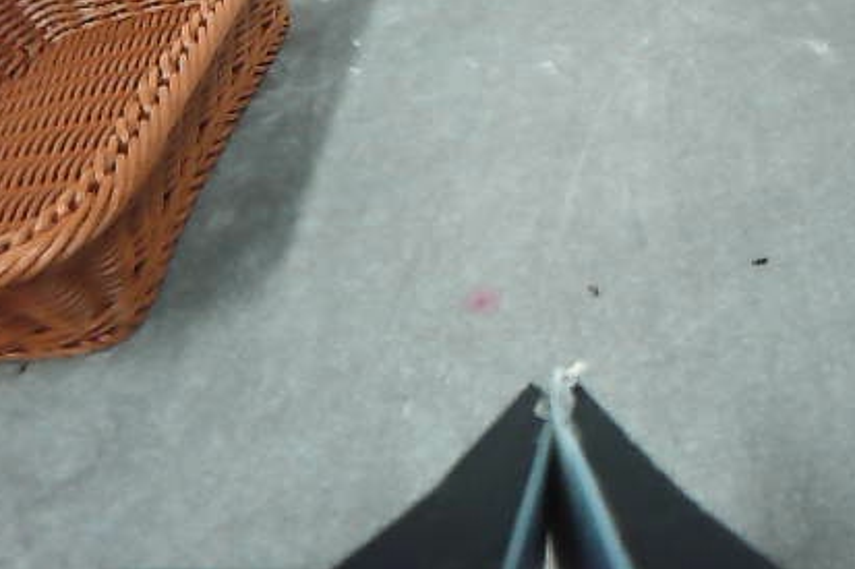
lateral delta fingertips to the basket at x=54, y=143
Left: 22.2 centimetres
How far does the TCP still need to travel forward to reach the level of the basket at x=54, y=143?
28.1 centimetres
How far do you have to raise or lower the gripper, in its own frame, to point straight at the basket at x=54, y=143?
Down: 4.4 centimetres
